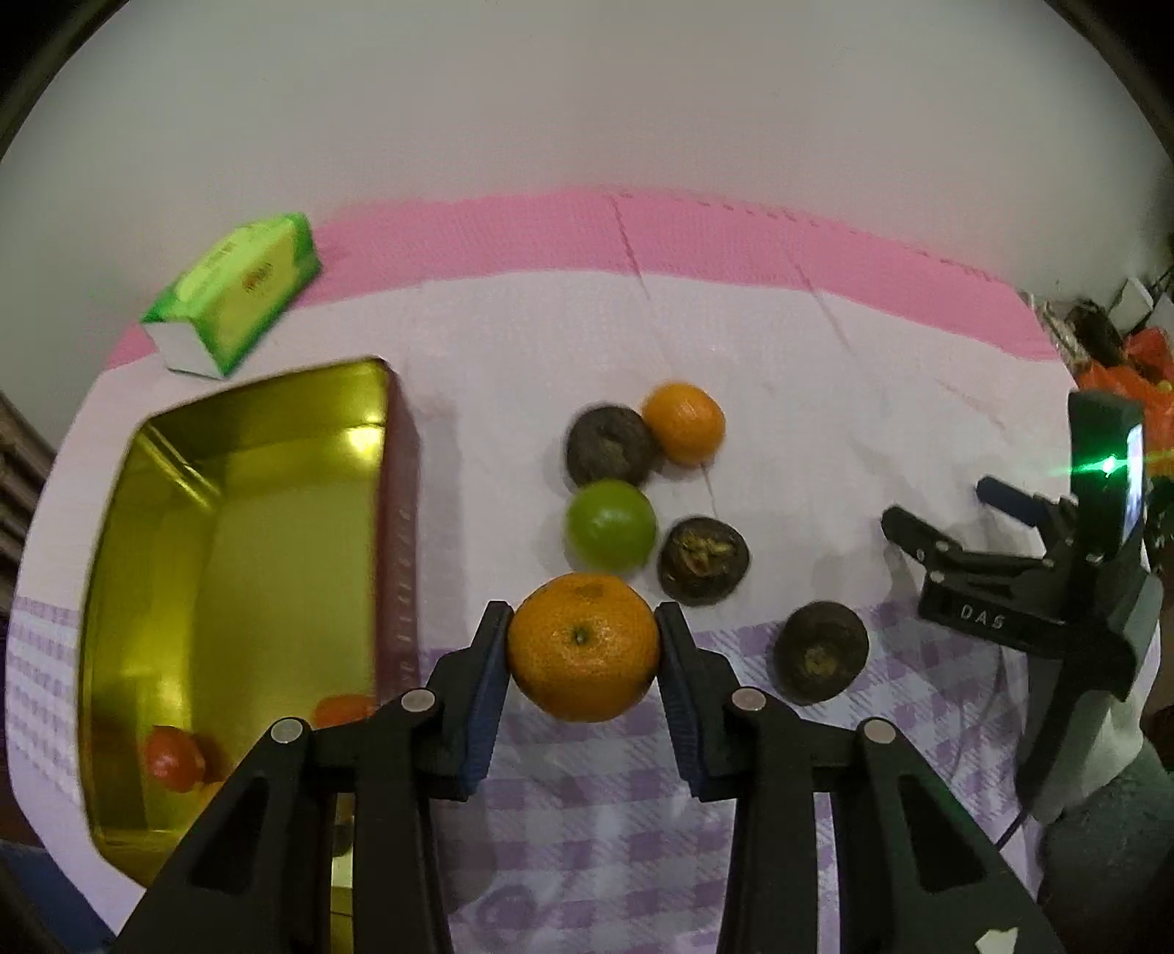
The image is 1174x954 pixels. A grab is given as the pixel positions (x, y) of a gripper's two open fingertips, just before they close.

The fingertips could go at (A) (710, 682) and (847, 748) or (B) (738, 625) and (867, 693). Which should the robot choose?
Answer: B

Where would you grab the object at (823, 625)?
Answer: [[785, 590], [828, 726]]

